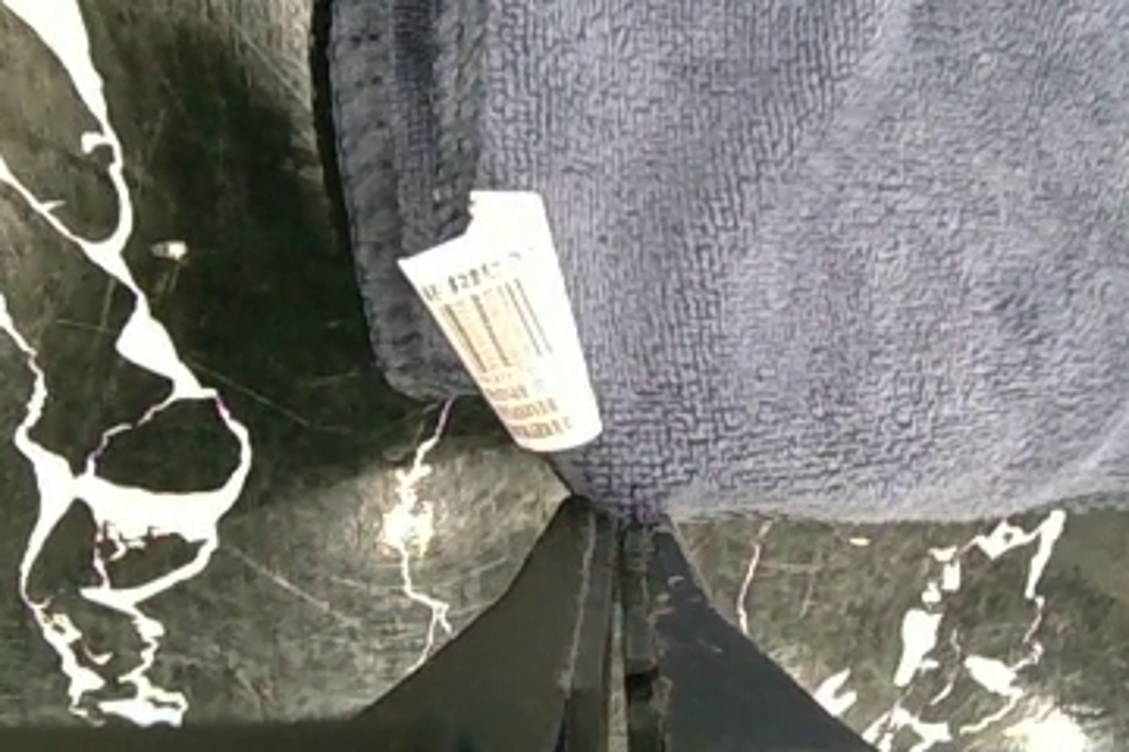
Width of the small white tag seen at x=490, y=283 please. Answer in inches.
0.5 in
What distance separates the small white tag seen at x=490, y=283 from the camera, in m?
About 0.130 m from the camera.
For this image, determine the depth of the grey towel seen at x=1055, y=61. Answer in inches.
I'd say 6.5 in.
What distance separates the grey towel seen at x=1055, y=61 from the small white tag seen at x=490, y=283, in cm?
It's about 8.7 cm.
